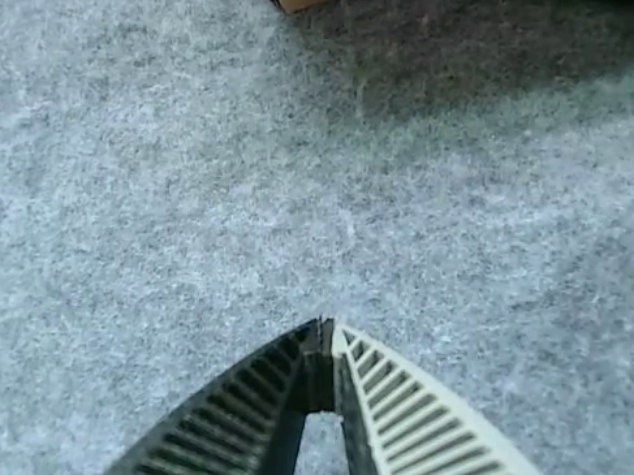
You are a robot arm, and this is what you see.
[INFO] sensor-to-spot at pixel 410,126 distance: 0.141 m.
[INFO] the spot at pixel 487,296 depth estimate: 0.131 m.
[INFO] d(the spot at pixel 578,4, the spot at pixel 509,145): 0.038 m.
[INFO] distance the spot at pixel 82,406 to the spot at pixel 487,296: 0.098 m.
